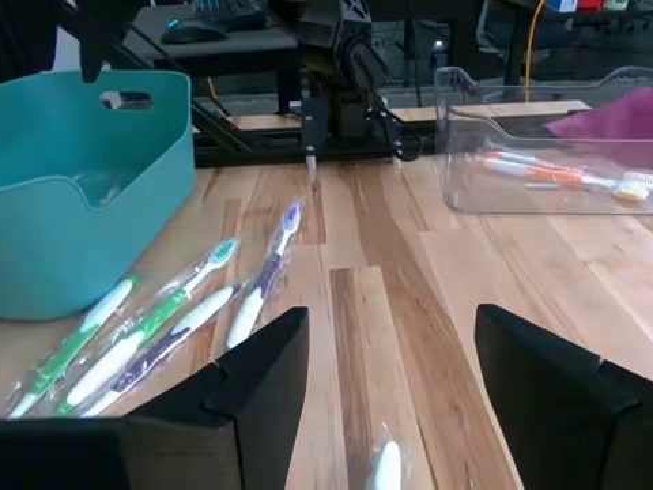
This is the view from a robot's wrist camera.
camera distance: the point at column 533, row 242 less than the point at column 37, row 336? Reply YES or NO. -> NO.
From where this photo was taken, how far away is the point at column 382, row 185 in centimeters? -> 50.0cm.
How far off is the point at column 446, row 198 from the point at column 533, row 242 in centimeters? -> 10.0cm.
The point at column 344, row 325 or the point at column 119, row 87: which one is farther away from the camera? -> The point at column 119, row 87.
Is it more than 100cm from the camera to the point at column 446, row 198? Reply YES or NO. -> NO.
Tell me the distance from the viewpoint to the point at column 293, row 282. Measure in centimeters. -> 36.8cm.
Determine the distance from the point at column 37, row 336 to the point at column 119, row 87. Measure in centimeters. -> 28.4cm.
